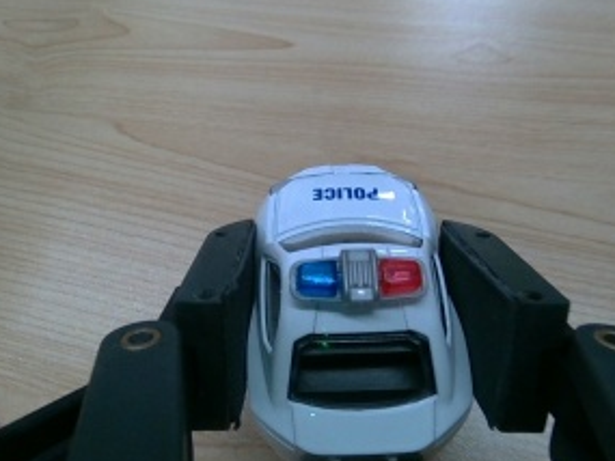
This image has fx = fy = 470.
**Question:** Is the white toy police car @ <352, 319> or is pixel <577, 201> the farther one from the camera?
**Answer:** Pixel <577, 201>.

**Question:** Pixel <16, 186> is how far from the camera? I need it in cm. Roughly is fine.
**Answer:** It's 16 centimetres away.

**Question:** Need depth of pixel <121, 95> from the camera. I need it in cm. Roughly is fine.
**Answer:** Approximately 18 centimetres.

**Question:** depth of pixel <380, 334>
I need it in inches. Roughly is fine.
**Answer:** I'd estimate 3 inches.

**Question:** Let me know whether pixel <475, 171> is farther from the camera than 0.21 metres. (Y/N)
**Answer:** N.

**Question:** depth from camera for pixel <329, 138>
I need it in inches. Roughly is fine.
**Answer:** Depth: 6 inches.

